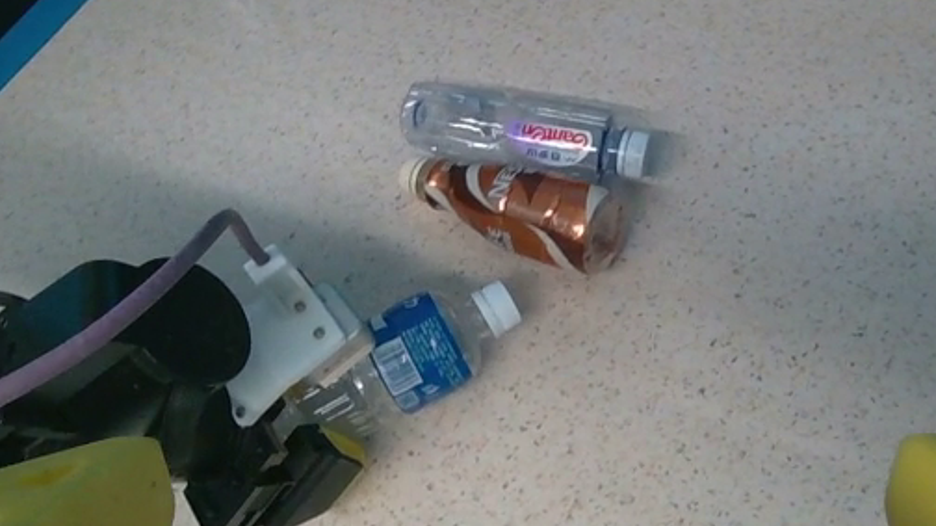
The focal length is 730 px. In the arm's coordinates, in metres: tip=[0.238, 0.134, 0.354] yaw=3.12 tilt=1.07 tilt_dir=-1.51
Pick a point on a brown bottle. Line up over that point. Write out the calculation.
Brown bottle: at (522, 210)
Going straight down, the gripper lands: below the picture
Error right in the picture ≈ -0.043 m
Error up in the picture ≈ 0.231 m
Picture right, in the arm's axes = (cos(yaw), sin(yaw)) = (cos(3.12), sin(3.12)) = (-1.000, 0.022)
Picture up, in the arm's axes = (-sin(yaw), cos(yaw)) = (-0.022, -1.000)
Move = error right × picture right + error up × picture up = -0.043 × (-1.000, 0.022) + 0.231 × (-0.022, -1.000) = (0.038, -0.232) m
Target = tip + move = (0.238, 0.134) + (0.038, -0.232) = (0.276, -0.098) m
Distance to move = √(0.038² + (-0.232)²) = 0.235 m
Already lined up (within 0.02 m)? 0.235 ≥ 0.02, so no
